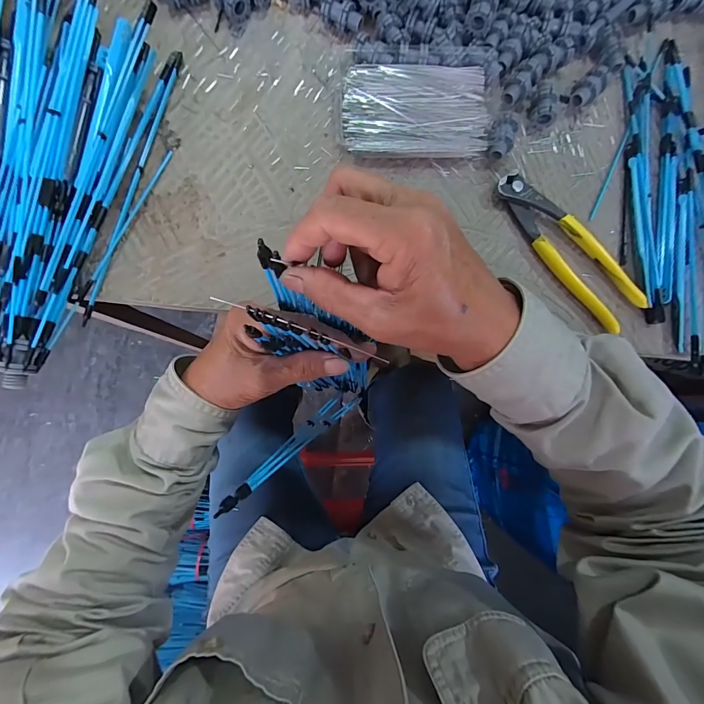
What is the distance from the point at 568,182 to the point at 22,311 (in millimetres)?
467

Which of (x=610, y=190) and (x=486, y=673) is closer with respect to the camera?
(x=486, y=673)

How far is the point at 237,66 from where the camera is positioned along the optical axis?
0.352 meters

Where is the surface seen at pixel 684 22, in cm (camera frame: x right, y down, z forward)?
(33.3, -33.0, 37.3)

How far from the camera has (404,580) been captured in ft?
1.060

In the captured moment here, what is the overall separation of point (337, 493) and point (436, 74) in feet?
3.149

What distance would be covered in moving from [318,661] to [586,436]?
21.7 centimetres

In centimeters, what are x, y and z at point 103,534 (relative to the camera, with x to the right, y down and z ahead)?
(-16.5, 12.1, 24.7)

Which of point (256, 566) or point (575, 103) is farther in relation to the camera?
point (256, 566)

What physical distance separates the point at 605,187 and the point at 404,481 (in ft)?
1.306

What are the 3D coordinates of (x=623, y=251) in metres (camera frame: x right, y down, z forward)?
(0.246, -0.091, 0.337)

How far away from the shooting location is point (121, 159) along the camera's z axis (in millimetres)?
321

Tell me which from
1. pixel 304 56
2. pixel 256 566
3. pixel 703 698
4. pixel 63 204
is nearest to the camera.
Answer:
pixel 703 698

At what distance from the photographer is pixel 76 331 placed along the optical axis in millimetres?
1015

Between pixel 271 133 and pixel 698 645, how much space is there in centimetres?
45.4

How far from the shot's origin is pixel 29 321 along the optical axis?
27.6 centimetres

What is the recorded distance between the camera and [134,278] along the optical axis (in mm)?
321

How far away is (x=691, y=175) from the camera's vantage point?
1.091 ft

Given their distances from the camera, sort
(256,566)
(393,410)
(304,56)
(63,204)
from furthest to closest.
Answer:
(393,410), (256,566), (304,56), (63,204)

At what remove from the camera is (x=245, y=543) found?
46.2cm

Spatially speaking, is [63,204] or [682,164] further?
[682,164]

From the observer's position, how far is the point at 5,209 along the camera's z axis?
0.919 feet

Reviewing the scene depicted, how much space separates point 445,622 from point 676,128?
1.516ft
